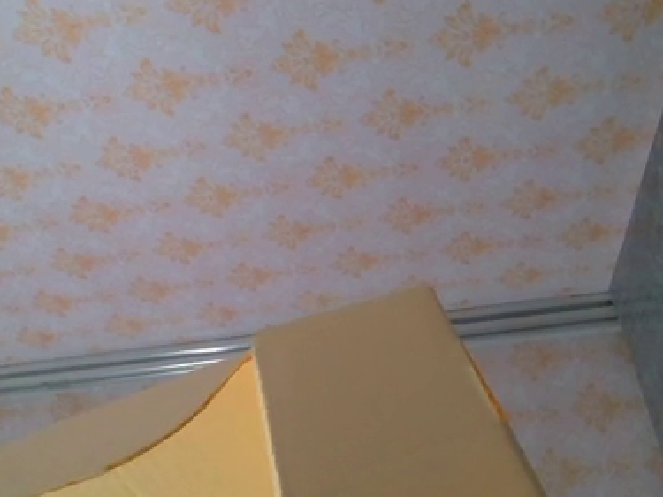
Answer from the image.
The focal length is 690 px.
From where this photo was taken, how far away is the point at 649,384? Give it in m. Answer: Approx. 0.705 m.
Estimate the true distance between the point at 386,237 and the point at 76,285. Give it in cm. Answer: Approx. 36.3 cm.
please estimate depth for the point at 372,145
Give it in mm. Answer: Approx. 632 mm.
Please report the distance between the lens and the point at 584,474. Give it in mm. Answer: Approx. 756 mm.
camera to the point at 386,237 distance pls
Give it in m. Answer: Approx. 0.749 m.
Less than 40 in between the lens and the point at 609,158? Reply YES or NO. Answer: YES.
